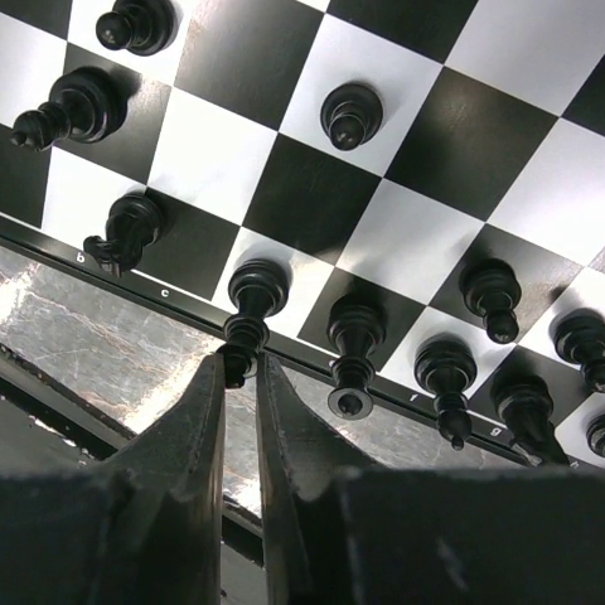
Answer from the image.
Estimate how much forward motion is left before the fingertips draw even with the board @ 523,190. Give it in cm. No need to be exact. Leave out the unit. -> 3
